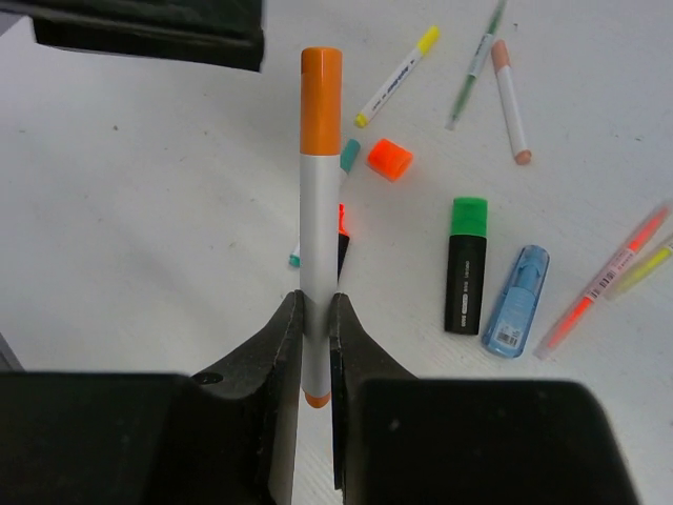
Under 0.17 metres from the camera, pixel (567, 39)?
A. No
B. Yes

A

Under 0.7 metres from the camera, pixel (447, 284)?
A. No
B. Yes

B

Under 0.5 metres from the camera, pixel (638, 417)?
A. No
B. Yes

B

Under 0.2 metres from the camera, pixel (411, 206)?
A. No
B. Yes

A

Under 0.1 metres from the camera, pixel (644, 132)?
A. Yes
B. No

B

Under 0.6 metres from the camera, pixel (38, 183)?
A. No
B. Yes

B

